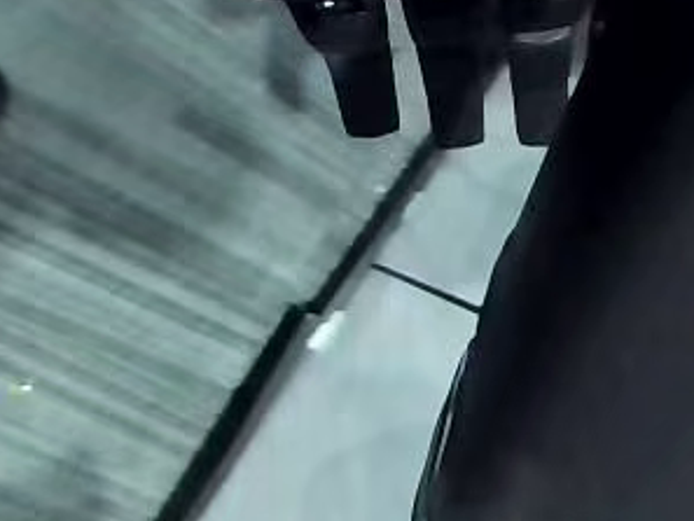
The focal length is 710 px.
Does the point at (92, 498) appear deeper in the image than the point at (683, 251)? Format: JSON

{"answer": true}

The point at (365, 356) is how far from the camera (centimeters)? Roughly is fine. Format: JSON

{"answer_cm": 72}

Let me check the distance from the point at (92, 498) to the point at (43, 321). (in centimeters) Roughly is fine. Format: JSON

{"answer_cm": 17}

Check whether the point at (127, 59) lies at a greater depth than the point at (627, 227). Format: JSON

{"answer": true}

